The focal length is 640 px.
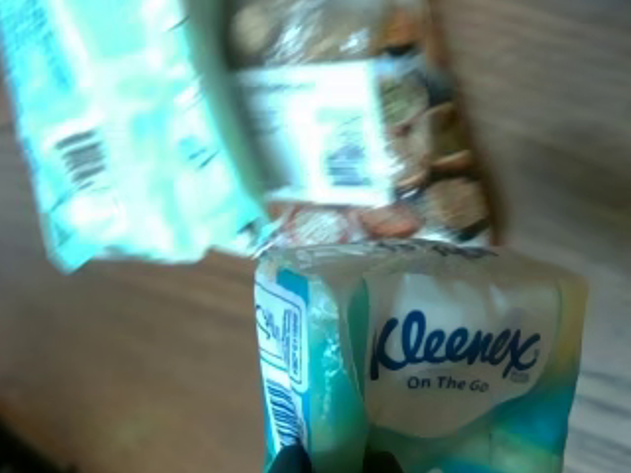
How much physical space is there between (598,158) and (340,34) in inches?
2.96

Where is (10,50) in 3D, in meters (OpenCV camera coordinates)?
(-0.083, -0.051, 0.182)

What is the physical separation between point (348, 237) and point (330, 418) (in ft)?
0.367

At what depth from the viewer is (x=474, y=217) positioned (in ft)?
0.575

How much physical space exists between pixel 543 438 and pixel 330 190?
0.324ft

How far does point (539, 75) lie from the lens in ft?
0.552

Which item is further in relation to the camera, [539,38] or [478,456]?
[539,38]

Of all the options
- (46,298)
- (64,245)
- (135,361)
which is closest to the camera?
(64,245)

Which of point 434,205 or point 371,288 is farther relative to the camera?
point 434,205

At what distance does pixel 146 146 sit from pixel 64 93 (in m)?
0.028

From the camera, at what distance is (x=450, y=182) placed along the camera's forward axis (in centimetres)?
17.3

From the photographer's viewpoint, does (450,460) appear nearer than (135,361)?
Yes

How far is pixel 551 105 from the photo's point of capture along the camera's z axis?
0.553ft

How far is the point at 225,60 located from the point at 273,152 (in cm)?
2.8

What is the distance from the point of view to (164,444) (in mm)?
305

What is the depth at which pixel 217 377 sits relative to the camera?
271 millimetres

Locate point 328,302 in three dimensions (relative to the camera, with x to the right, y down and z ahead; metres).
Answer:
(0.002, 0.009, 0.084)

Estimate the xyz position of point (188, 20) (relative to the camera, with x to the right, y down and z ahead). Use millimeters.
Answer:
(-30, -52, 157)

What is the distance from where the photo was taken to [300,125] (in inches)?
6.82

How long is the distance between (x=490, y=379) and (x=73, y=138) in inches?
5.53

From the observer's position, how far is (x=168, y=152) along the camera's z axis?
17.1 cm

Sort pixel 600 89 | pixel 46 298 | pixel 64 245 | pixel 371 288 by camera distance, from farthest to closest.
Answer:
pixel 46 298 > pixel 64 245 > pixel 600 89 > pixel 371 288

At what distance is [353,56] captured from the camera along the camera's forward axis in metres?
0.162
